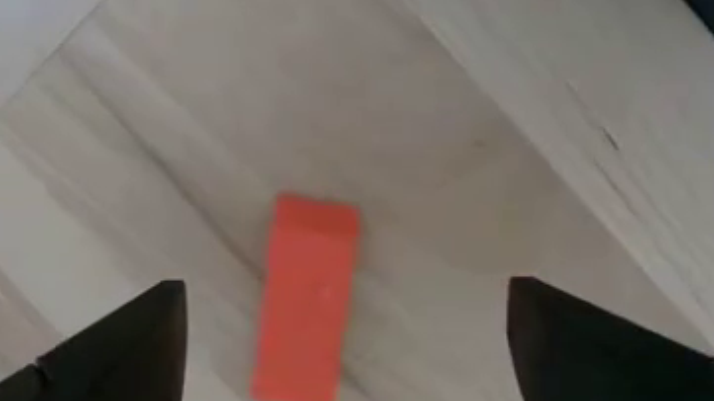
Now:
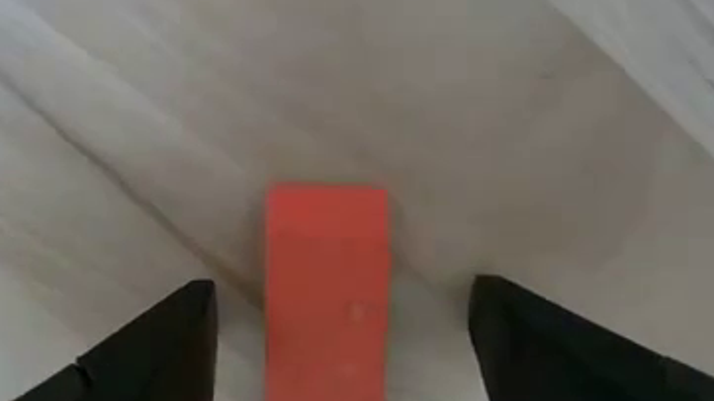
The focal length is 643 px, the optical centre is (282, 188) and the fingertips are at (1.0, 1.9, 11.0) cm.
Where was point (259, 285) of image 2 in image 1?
[261, 265]
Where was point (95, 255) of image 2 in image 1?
[154, 233]
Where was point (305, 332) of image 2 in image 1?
[286, 300]
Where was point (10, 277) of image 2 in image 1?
[95, 238]
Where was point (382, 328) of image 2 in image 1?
[343, 307]
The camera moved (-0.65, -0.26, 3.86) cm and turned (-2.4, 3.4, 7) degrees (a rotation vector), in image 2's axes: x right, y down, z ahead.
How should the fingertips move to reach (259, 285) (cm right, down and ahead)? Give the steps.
In image 1: (261, 265)
Lens distortion: small
Corrected for the turn = (261, 265) rotated by (2.4, -3.4, -7) degrees = (231, 242)
Shift in y = 242 - 285 = -43 px
Pixels from centre = 242 - 188 = 54 px
Depth = (focal length · move down - pixels from centre · move ahead) / shift = (643 · (-0.26) - 54 · 3.86) / (-43) = (-167.18 - 208.44) / (-43) = -375.62 / (-43) = 8.7 cm
Right of the camera = (x - centre x) · depth / focal length = (259 - 282) · 8.7 / 643 = -0.3 cm
Down from the camera = (y - centre y) · depth / focal length = (285 - 188) · 8.7 / 643 = 1.3 cm
From the fingertips = (right, down, depth) - fingertips = (-0.3, 1.3, 8.7) - (1.0, 1.9, 11.0) = (-1.3, -0.6, -2.3) cm
Would the fingertips close on that exact spot? maybe
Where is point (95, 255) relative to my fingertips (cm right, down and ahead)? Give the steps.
In image 1: (154, 233)
Lens distortion: small
Corrected for the turn = (154, 233) rotated by (2.4, -3.4, -7) degrees = (119, 224)
Shift in y = 224 - 255 = -31 px
Pixels from centre = 224 - 188 = 36 px
Depth = (focal length · move down - pixels from centre · move ahead) / shift = (643 · (-0.26) - 36 · 3.86) / (-31) = (-167.18 - 138.96) / (-31) = -306.14 / (-31) = 9.9 cm
Right of the camera = (x - centre x) · depth / focal length = (95 - 282) · 9.9 / 643 = -2.9 cm
Down from the camera = (y - centre y) · depth / focal length = (255 - 188) · 9.9 / 643 = 1.0 cm
From the fingertips = (right, down, depth) - fingertips = (-2.9, 1.0, 9.9) - (1.0, 1.9, 11.0) = (-3.9, -0.9, -1.1) cm
Would the fingertips close on that exact spot? maybe
